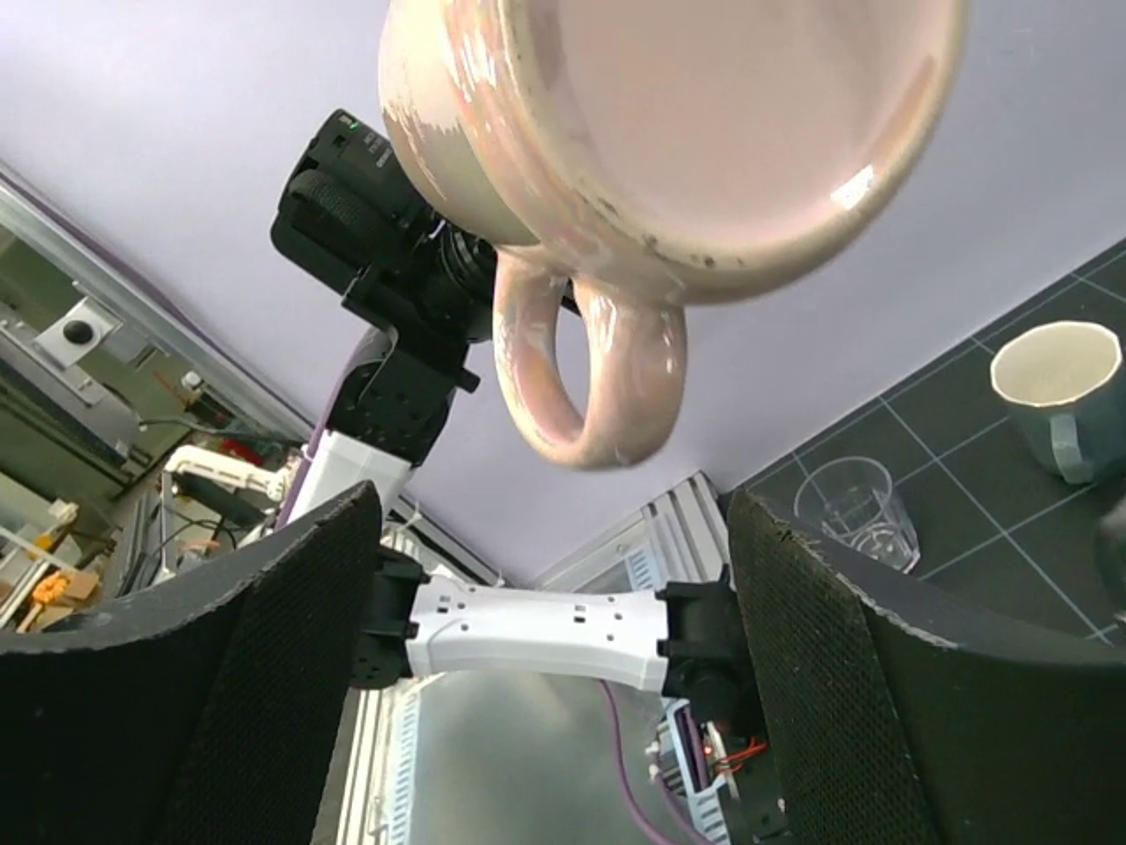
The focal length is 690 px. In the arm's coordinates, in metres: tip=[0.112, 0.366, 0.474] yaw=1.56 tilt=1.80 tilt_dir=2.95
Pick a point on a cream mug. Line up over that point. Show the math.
Cream mug: pixel (662, 154)
Where the gripper would land: below the image
Gap right in the image ≈ 0.059 m
Gap up in the image ≈ -0.008 m (measured parallel to the ground, though from here the point appears above the landing spot)
Image right, in the arm's axes = (cos(yaw), sin(yaw)) = (cos(1.56), sin(1.56)) = (0.011, 1.000)
Image up, in the arm's axes = (-sin(yaw), cos(yaw)) = (-1.000, 0.011)
Move = gap right × image right + gap up × image up = 0.059 × (0.011, 1.000) + (-0.008) × (-1.000, 0.011) = (0.009, 0.059) m
Goal = tip + move = (0.112, 0.366) + (0.009, 0.059) = (0.121, 0.425) m
Length of the move = √(0.009² + 0.059²) = 0.060 m
Already lined up (within 0.02 m)? 0.060 ≥ 0.02, so no
